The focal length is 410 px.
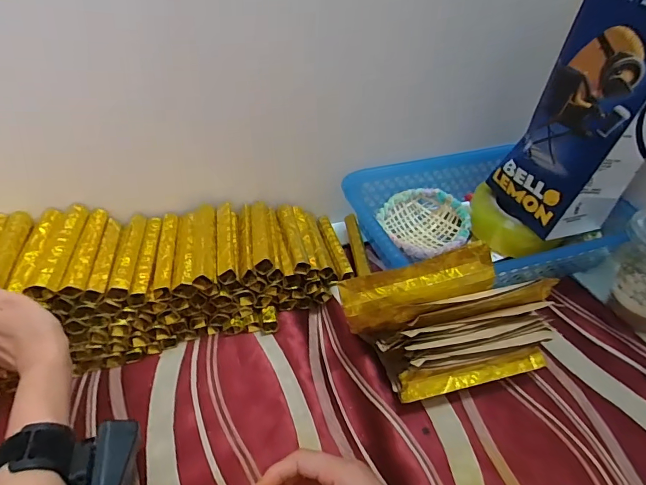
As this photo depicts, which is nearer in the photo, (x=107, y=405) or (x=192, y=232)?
(x=107, y=405)

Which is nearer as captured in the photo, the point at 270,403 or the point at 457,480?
the point at 457,480

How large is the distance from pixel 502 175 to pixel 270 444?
426 mm

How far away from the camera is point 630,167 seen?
46.4 centimetres

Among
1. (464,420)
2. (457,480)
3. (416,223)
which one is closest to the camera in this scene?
(457,480)

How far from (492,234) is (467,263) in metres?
0.177

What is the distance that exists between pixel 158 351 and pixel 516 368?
38.4cm

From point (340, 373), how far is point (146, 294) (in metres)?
0.221

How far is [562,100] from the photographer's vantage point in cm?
44.0

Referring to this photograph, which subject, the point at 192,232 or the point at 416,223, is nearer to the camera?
the point at 192,232

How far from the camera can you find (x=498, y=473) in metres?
0.354

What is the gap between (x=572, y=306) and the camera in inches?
19.25

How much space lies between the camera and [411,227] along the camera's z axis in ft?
1.935

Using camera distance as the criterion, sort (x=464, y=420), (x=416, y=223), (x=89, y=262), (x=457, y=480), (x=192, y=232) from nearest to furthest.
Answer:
1. (x=457, y=480)
2. (x=464, y=420)
3. (x=89, y=262)
4. (x=192, y=232)
5. (x=416, y=223)

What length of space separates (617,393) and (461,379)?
159 mm

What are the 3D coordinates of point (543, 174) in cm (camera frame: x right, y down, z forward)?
(26.1, -8.1, 48.1)

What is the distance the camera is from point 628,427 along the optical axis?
0.380 meters

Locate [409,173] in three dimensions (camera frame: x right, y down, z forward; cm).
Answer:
(12.7, -10.1, 59.6)

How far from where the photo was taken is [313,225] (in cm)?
57.8

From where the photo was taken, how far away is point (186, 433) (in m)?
0.400

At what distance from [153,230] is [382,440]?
1.129 feet

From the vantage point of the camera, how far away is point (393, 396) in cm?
40.8

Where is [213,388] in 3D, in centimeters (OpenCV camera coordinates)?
(-11.5, 15.3, 43.6)
